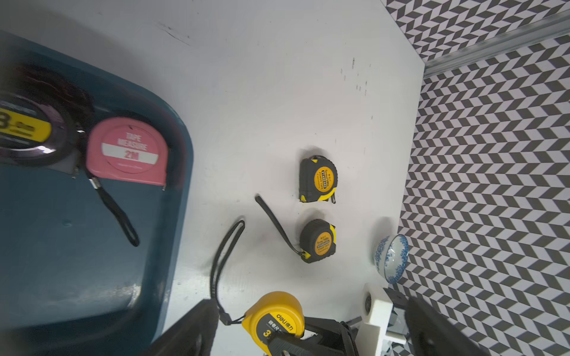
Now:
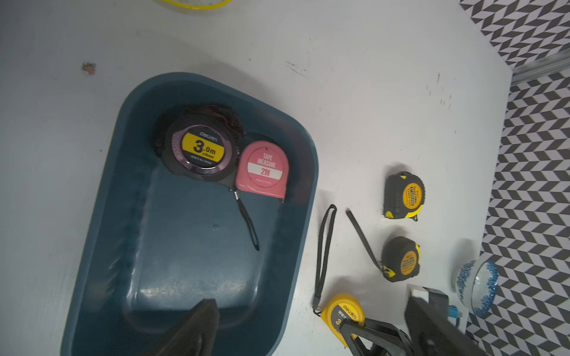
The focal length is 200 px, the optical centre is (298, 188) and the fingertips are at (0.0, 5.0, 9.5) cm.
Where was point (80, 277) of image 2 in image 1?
out of view
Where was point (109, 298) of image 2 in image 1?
out of view
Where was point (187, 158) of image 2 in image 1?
out of view
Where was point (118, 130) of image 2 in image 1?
out of view
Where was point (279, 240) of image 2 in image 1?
[165, 233]
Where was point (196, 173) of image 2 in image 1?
[4, 156]
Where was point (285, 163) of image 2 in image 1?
[162, 145]
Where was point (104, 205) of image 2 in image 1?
out of view
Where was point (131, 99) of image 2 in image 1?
out of view
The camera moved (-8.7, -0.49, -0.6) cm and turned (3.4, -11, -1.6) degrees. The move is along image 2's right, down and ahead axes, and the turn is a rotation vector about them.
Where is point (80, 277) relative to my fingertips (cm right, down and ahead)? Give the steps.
In image 1: out of view, so can't triangulate
Estimated depth ≈ 14.0 cm
Right of the camera ≈ -15.5 cm
Down from the camera ≈ 5.9 cm
From the fingertips = (right, down, depth) - fingertips = (-15.5, 5.9, 14.0) - (0.0, 5.0, 9.5) = (-15.5, 0.9, 4.5) cm
Between the fingers? no
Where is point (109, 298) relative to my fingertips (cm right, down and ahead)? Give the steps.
In image 1: out of view, so can't triangulate
Estimated depth ≈ 18.0 cm
Right of the camera ≈ -17.2 cm
Down from the camera ≈ 9.3 cm
From the fingertips = (right, down, depth) - fingertips = (-17.2, 9.3, 18.0) - (0.0, 5.0, 9.5) = (-17.2, 4.3, 8.5) cm
Between the fingers? no
